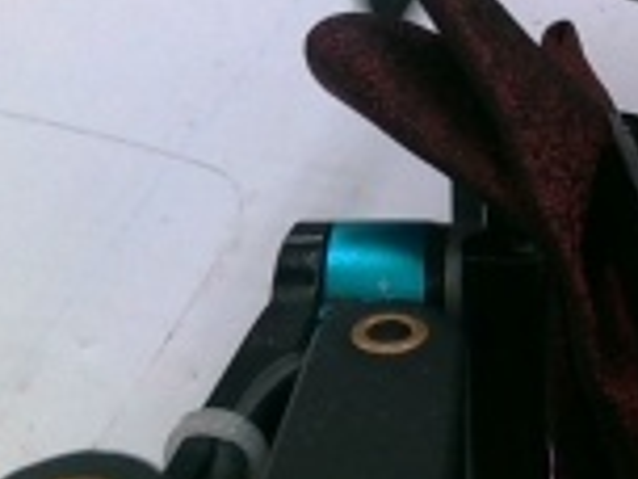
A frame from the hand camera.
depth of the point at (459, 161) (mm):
88
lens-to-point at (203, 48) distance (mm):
394
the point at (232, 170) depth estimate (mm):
344
